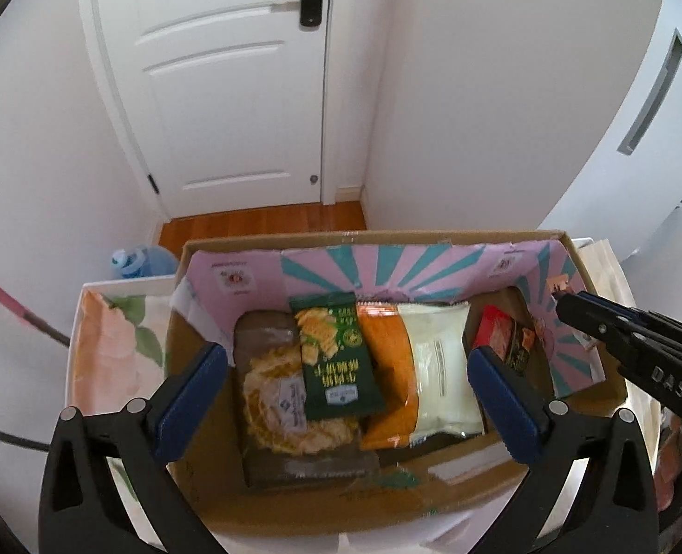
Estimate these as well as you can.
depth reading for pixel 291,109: 86.6 centimetres
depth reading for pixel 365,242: 18.4 centimetres
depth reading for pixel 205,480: 12.1 centimetres
